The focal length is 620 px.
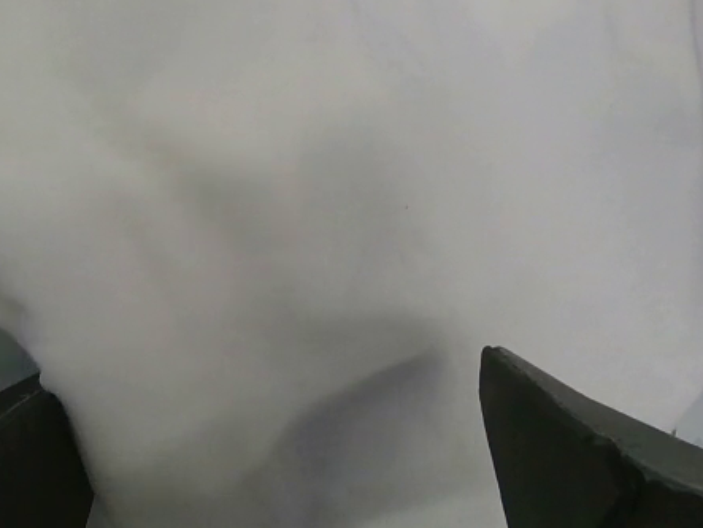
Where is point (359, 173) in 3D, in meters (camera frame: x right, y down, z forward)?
(0.002, -0.023, 0.158)

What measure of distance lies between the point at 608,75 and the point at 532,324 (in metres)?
0.097

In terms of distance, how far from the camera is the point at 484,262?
0.599ft

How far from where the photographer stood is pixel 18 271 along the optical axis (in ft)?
0.381

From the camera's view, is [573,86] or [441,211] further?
[573,86]

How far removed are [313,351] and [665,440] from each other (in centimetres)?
8.0

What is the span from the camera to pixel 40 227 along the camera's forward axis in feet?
0.388

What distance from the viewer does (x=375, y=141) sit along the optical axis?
16.2 centimetres

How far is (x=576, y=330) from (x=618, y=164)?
0.206 ft

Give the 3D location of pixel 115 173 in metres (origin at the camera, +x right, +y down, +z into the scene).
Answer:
(-0.049, -0.019, 0.126)

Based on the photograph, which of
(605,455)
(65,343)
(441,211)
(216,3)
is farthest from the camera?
(441,211)

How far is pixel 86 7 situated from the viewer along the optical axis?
0.414ft

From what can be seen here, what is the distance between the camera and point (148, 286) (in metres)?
0.129

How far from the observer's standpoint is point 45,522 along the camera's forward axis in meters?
0.106

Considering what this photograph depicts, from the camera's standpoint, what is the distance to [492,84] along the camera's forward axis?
7.58 inches

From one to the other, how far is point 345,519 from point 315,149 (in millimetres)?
92

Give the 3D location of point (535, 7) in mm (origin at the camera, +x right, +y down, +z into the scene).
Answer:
(61, -85, 205)

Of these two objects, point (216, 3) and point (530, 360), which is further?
point (530, 360)

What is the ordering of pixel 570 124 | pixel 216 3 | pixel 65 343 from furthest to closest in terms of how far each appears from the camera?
pixel 570 124 → pixel 216 3 → pixel 65 343

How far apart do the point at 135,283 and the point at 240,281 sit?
23 millimetres

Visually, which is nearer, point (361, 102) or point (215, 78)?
point (215, 78)

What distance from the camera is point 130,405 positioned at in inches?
4.96
